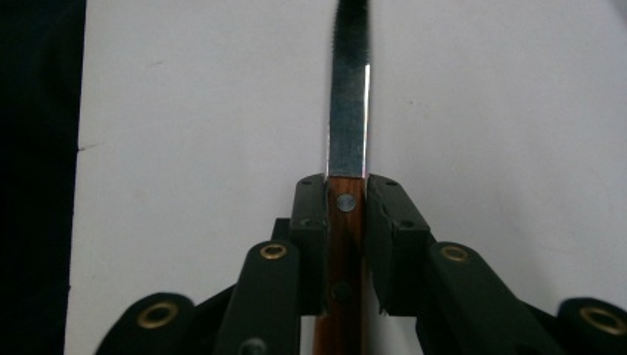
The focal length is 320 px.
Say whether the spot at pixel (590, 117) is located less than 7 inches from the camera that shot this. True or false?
true
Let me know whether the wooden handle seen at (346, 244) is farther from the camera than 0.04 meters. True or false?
true
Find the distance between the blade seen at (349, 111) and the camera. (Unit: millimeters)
100 millimeters
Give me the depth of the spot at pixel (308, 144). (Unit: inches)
4.8 inches
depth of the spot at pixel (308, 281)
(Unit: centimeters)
7.2 centimeters
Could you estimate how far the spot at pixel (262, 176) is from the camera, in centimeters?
11.7 centimeters
